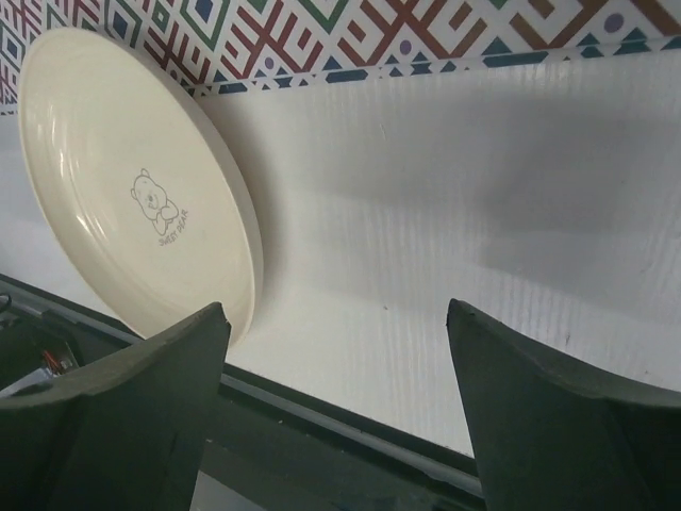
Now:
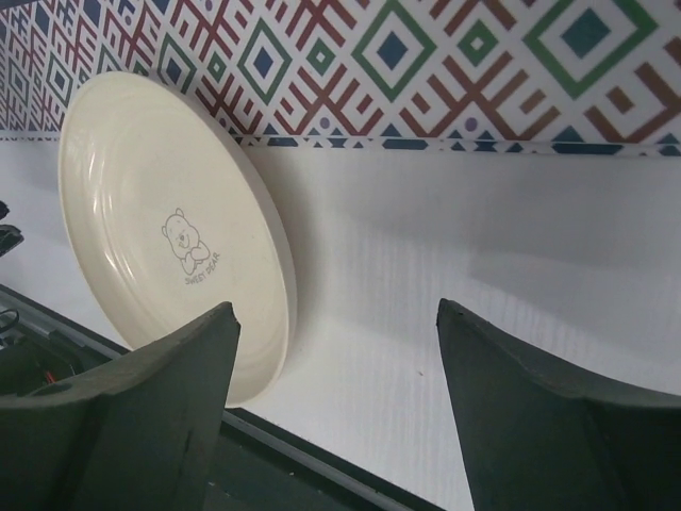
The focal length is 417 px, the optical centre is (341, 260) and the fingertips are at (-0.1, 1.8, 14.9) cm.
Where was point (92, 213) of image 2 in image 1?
[60, 178]
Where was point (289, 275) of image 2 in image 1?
[255, 235]
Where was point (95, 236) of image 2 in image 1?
[66, 202]
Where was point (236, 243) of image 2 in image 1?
[202, 198]
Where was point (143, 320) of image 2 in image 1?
[123, 285]
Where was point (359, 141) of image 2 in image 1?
[303, 78]
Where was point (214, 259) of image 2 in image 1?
[183, 216]
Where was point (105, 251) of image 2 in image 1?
[79, 217]
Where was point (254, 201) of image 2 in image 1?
[215, 163]
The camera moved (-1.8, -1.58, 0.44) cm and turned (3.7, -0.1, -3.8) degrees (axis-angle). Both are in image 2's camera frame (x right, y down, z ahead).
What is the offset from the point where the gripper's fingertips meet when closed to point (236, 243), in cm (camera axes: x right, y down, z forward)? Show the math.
In image 1: (202, 198)
Lens distortion: small
Corrected for the turn = (202, 198) rotated by (-3.7, 0.1, 3.8) degrees = (207, 216)
Disparity in x = 207 − 236 = -29 px
Pixels from centre = 207 − 341 = -134 px
Depth = (focal length × move right − pixels from centre × move ahead) / disparity = (417 × (-1.8) − (-134) × 0.44) / (-29) = (-750.6 − (-58.96)) / (-29) = -691.64 / (-29) = 23.8 cm
Right of the camera = (x − centre x) × depth / focal length = (236 − 341) × 23.8 / 417 = -6.0 cm
Down from the camera = (y − centre y) × depth / focal length = (243 − 260) × 23.8 / 417 = -1.0 cm
Offset = (right, down, depth) − fingertips = (-6.0, -1.0, 23.8) − (-0.1, 1.8, 14.9) = (-5.9, -2.8, 8.9) cm
Would the fingertips close on that exact spot? no
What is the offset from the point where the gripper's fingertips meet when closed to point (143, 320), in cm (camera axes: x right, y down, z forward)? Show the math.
In image 1: (123, 285)
Lens distortion: small
Corrected for the turn = (123, 285) rotated by (-3.7, 0.1, 3.8) degrees = (121, 298)
Disparity in x = 121 − 143 = -22 px
Pixels from centre = 121 − 341 = -220 px
Depth = (focal length × move right − pixels from centre × move ahead) / disparity = (417 × (-1.8) − (-220) × 0.44) / (-22) = (-750.6 − (-96.8)) / (-22) = -653.8 / (-22) = 29.7 cm
Right of the camera ≈ -14.3 cm
Down from the camera ≈ 4.3 cm
Offset = (right, down, depth) − fingertips = (-14.3, 4.3, 29.7) − (-0.1, 1.8, 14.9) = (-14.2, 2.5, 14.8) cm
Would the fingertips close on that exact spot? no
